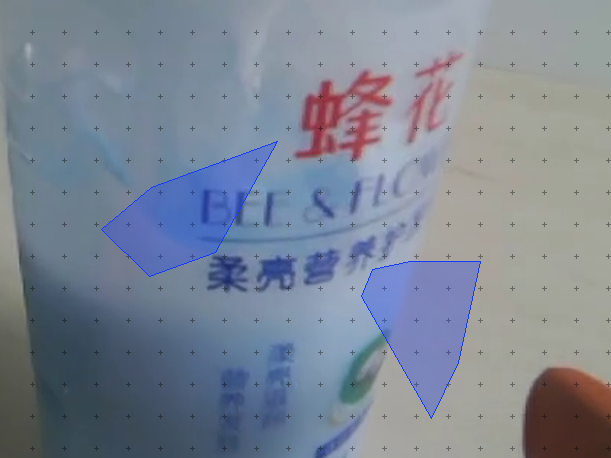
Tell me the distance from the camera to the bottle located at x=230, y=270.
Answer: 119 mm
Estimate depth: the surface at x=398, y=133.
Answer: 119 mm
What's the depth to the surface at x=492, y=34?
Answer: 464 mm
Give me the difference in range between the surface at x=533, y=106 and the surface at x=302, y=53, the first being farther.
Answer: 344 mm
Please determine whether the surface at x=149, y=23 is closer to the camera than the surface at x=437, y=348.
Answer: Yes
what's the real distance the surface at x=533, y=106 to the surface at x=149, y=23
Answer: 384 mm
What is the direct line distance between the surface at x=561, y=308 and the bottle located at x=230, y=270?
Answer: 217 mm
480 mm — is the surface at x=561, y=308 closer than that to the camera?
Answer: Yes
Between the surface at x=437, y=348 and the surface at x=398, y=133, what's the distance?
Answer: 171 mm
